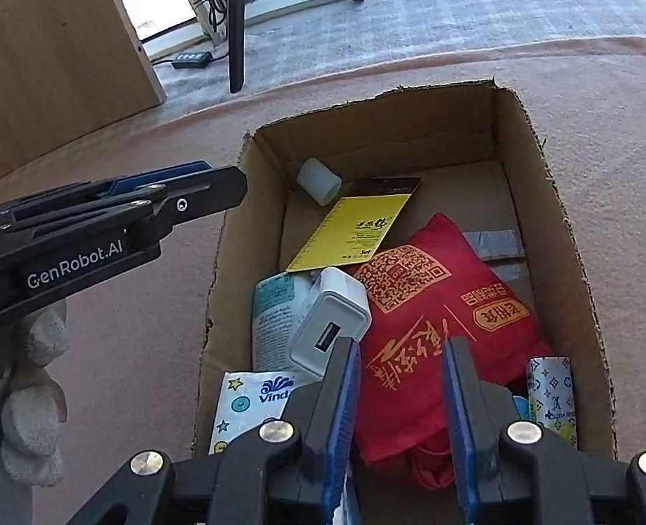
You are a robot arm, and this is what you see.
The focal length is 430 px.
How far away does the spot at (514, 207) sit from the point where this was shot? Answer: 9.6 in
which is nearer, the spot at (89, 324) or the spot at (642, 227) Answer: the spot at (642, 227)
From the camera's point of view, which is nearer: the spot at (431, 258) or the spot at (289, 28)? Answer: the spot at (431, 258)
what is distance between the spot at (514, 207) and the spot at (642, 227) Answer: 3.4 in
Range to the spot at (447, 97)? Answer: 9.4 in
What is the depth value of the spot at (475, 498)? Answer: 2.6 in
